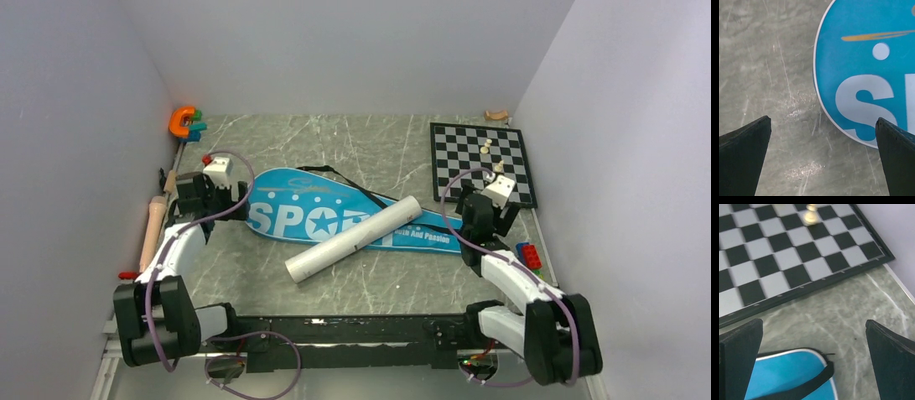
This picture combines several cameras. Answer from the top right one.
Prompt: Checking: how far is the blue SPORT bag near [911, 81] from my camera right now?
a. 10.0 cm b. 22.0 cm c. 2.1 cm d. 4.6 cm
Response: b

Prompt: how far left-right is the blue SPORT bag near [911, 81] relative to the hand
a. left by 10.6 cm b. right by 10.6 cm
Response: b

